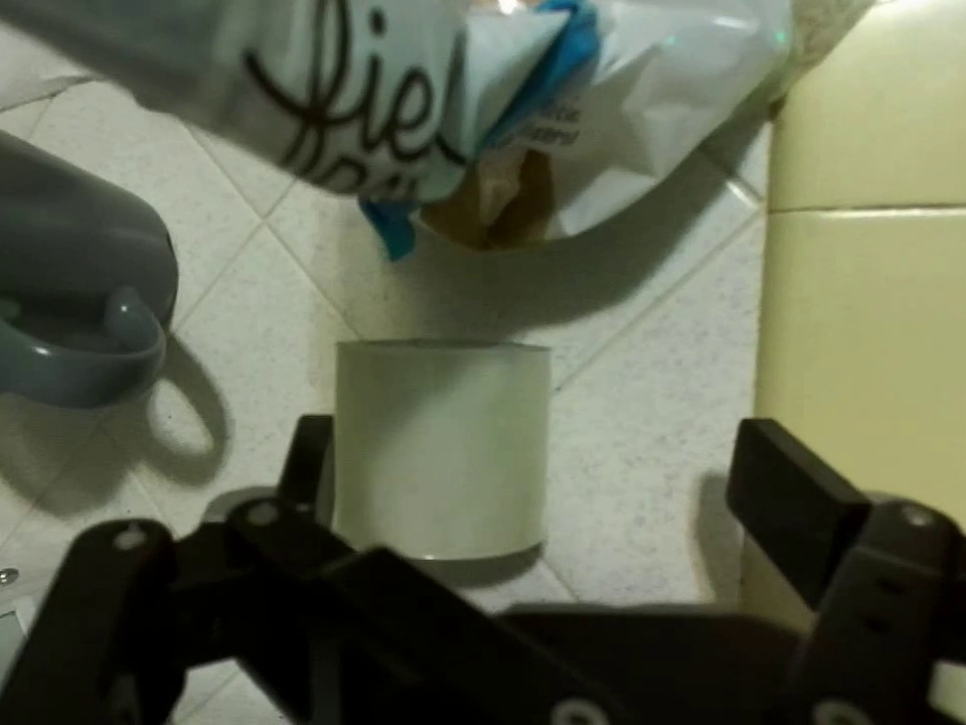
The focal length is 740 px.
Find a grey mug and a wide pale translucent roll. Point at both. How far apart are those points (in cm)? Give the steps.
Grey mug: pixel (51, 243), depth ~ 21.4 cm
Wide pale translucent roll: pixel (441, 401), depth ~ 18.3 cm
Difference in the image plane ~ 11.9 cm
Depth difference = 21.4 - 18.3 = 3.1 cm
Straight-line distance = sqrt(difference in the image plane**2 + depth difference**2) = sqrt(11.9**2 + 3.1**2) = 12.3 cm
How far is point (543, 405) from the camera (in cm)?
20.8
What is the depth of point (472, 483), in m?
0.187
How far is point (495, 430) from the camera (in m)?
0.188
